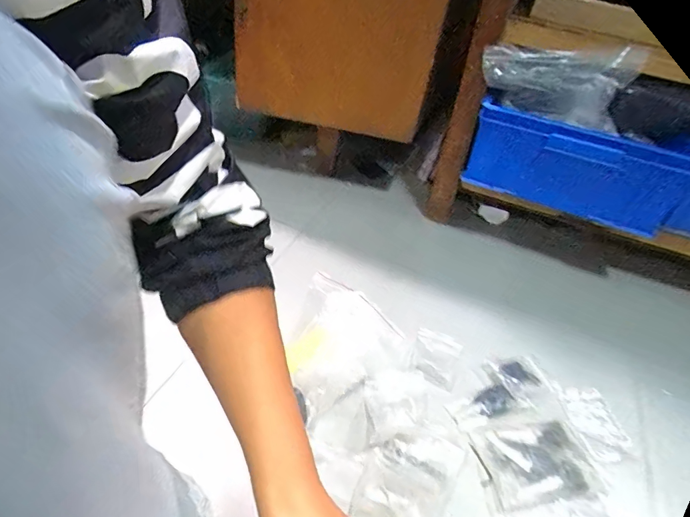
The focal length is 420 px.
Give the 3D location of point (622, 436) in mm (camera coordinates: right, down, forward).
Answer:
(365, 234, 548)

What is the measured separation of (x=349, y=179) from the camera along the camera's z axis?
1.002m

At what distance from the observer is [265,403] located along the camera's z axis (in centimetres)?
24.1

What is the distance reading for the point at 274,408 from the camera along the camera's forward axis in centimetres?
24.3

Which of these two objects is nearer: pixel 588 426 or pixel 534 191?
pixel 588 426

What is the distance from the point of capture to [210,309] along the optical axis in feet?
0.804

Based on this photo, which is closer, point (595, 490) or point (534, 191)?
point (595, 490)

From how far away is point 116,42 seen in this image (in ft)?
0.523

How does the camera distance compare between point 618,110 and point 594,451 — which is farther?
point 618,110

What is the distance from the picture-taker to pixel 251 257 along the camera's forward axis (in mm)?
254

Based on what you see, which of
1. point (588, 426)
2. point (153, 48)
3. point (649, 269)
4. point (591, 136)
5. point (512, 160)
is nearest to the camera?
point (153, 48)

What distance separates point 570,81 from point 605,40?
11.7cm

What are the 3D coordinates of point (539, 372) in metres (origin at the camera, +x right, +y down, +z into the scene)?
(0.281, 0.165, 0.603)

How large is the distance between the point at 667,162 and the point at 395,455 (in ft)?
2.009

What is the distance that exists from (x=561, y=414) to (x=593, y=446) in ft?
0.159

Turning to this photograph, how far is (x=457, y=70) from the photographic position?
698 millimetres

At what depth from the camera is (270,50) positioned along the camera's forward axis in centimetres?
68.0

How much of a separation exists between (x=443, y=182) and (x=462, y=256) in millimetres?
159

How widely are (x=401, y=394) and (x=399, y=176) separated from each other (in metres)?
0.537

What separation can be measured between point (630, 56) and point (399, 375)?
533mm

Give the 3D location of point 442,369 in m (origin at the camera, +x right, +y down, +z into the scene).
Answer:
(0.137, 0.156, 0.584)

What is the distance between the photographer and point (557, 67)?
653 mm

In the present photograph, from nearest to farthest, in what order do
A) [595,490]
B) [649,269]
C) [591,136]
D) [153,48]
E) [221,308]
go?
[153,48] < [221,308] < [595,490] < [591,136] < [649,269]
